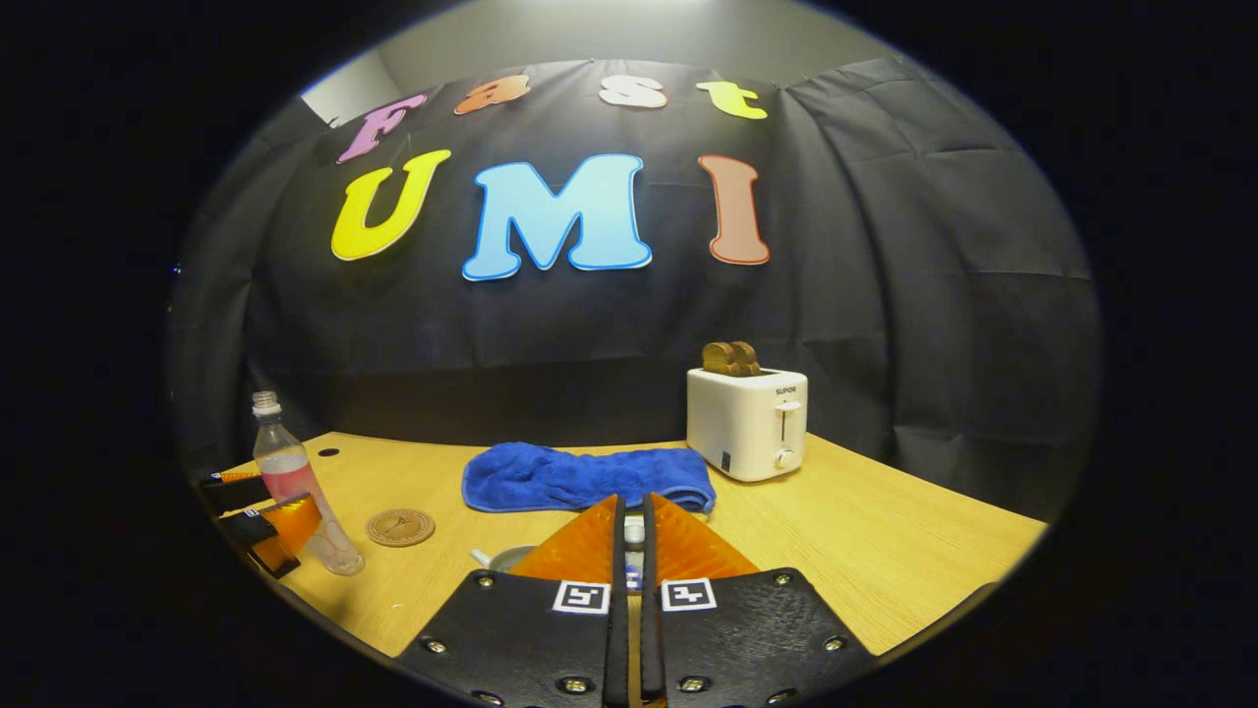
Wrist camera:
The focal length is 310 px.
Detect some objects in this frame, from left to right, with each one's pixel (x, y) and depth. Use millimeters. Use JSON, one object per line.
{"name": "blue towel", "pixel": [516, 476], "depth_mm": 389}
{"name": "blue letter M", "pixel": [600, 193], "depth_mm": 570}
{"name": "white toaster", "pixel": [752, 428], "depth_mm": 377}

